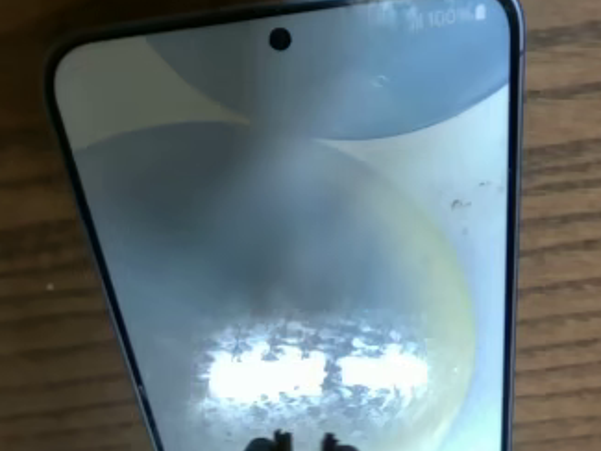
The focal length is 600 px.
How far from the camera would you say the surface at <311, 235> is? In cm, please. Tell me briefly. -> Somewhere near 10.6 centimetres.
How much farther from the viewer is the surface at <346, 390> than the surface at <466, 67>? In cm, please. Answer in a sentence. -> My estimate is 2.5 centimetres.
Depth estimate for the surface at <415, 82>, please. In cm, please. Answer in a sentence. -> It's roughly 9.6 centimetres from the lens.
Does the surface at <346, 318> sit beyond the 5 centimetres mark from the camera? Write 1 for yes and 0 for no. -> 1
